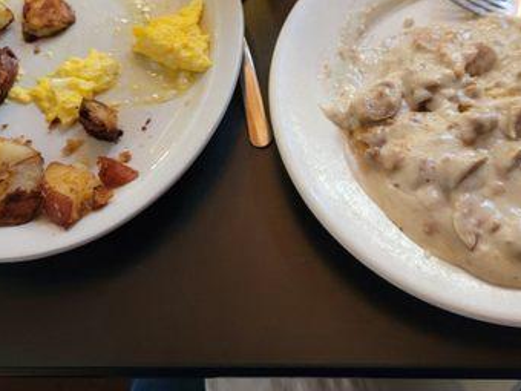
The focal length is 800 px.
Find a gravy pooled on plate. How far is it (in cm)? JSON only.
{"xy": [509, 146], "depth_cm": 42.0}
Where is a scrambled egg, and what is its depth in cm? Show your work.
Position in the image: (69, 86)
Opposite edges: (11, 98), (117, 63)
Span in pixels = sqrt((117 - 11)**2 + (98 - 63)**2) = 112 px
Physical span ~ 6.6 cm
Distance = focal length * physical span / span in pixels = 800 * 6.6 / 112 = 47.1 cm
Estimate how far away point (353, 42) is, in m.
0.488
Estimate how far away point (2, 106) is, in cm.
48.1
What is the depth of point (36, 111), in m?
0.477
